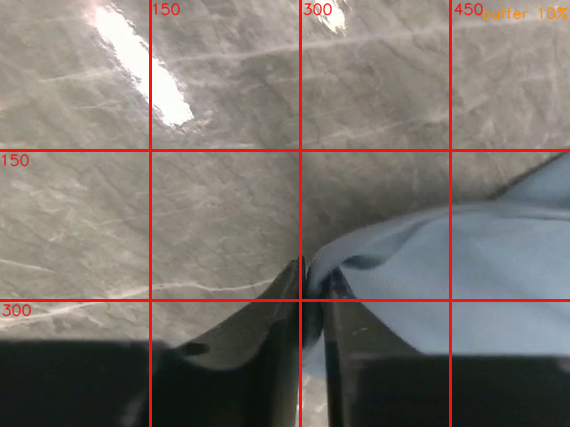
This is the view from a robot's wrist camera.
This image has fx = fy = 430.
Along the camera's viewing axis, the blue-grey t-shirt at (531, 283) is 0.23 metres out.
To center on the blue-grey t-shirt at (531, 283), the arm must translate right.
